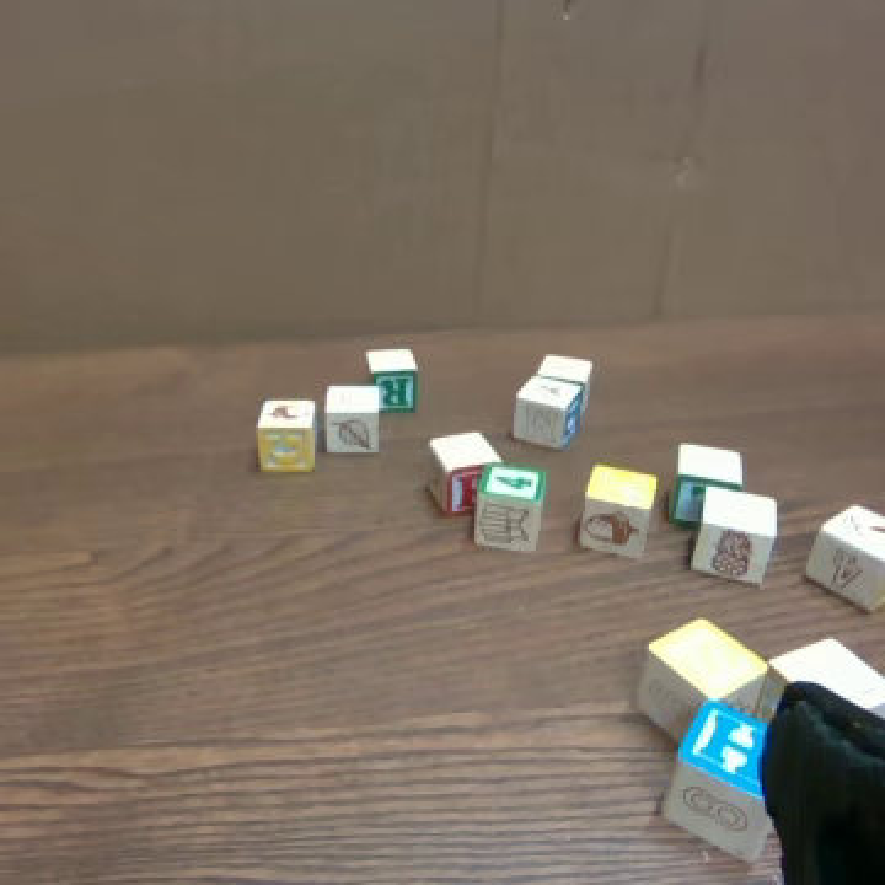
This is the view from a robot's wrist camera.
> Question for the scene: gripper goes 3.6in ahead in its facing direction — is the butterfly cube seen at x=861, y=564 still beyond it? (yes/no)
yes
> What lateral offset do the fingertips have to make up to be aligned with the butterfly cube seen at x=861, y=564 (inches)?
right: 8.8in
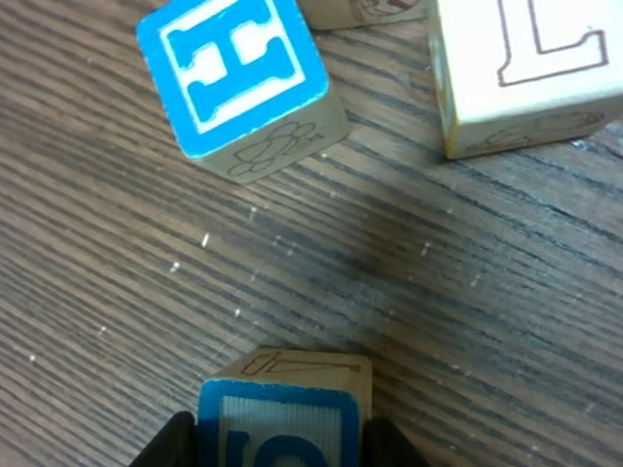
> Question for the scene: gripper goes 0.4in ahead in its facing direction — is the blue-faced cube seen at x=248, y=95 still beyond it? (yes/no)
yes
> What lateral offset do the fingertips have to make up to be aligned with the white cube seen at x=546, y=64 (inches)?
right: 1.6in
